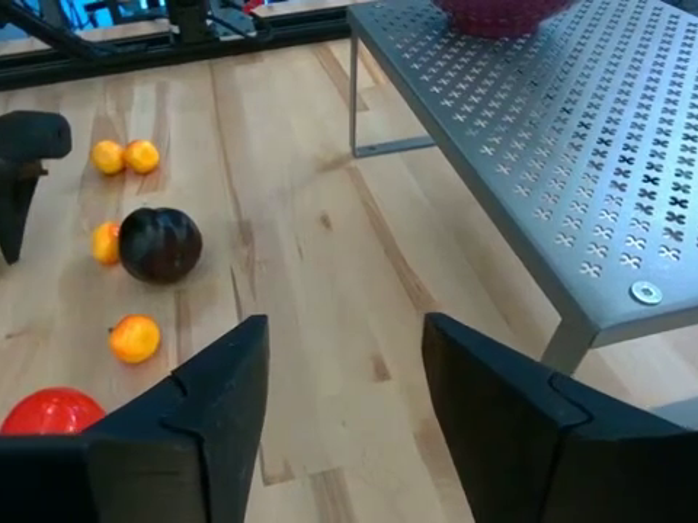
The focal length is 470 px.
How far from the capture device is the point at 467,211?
1.354 feet

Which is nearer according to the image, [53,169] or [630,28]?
[630,28]

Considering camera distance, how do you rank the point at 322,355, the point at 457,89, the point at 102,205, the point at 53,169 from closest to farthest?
the point at 457,89, the point at 322,355, the point at 102,205, the point at 53,169

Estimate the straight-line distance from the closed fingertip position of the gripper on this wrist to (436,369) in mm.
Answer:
20

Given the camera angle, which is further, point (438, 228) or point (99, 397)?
point (438, 228)

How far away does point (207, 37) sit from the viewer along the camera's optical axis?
634mm

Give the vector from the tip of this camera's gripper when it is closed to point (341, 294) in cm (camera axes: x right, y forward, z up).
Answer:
(-0.8, 23.9, -0.6)

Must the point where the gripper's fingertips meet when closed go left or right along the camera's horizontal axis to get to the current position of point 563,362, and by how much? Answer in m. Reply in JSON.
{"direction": "right", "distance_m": 0.081}

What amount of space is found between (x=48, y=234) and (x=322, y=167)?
0.839 ft

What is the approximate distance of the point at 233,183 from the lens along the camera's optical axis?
44.3 cm

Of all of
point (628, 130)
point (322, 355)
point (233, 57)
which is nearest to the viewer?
point (628, 130)

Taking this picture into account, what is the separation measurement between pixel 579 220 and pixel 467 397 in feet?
0.459

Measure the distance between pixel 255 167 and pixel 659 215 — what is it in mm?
347

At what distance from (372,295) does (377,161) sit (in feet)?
0.558

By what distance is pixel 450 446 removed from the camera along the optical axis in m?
0.094

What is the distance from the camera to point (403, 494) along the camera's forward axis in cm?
25.3

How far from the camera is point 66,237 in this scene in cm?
39.1

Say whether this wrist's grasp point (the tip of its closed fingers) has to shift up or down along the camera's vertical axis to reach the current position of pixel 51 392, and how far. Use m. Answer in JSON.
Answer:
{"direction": "down", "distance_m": 0.054}

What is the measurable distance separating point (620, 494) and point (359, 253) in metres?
0.328

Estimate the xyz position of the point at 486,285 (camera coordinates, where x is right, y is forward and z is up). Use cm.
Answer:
(10.0, 35.5, -1.8)

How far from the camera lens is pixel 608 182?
0.216m

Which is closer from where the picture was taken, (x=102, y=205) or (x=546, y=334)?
(x=546, y=334)

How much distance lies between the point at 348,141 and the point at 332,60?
0.670ft

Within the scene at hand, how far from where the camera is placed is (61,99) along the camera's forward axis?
0.571 m

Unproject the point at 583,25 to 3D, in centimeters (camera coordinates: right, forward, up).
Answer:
(16.4, 34.2, 16.6)

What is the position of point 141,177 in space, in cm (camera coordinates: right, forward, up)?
(-20.5, 45.0, 8.3)

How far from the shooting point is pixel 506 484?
7.4 cm
